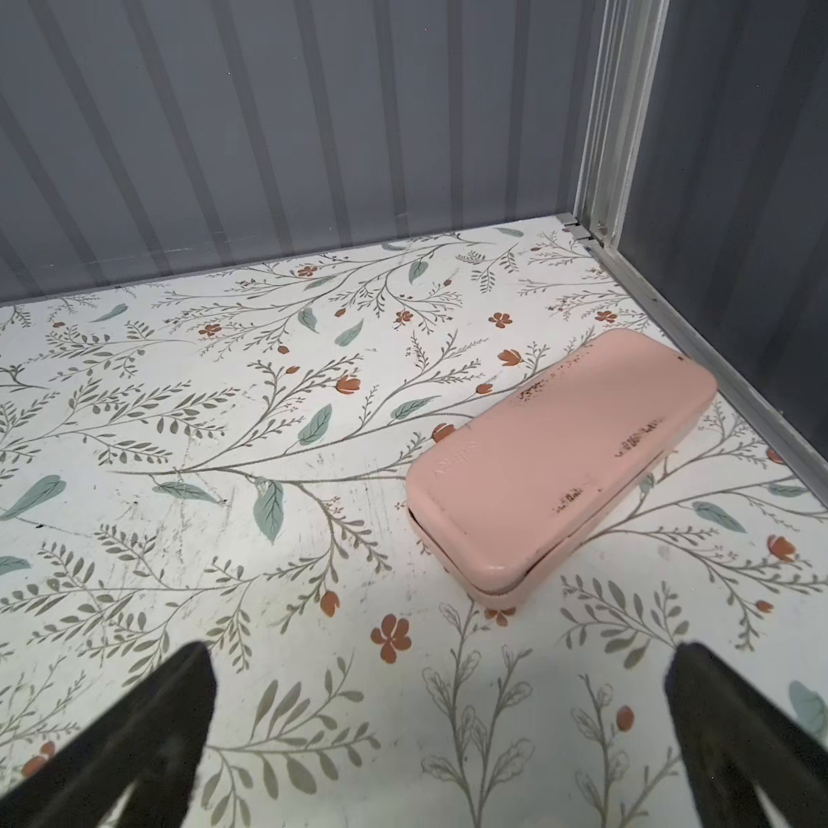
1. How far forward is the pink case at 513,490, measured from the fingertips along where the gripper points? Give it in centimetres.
~10.0 cm
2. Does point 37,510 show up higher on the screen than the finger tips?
yes
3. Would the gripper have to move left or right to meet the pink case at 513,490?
right
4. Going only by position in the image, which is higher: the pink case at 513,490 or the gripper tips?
the pink case at 513,490
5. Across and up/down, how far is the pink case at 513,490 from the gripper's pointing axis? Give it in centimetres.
right by 2.6 cm / down by 3.1 cm
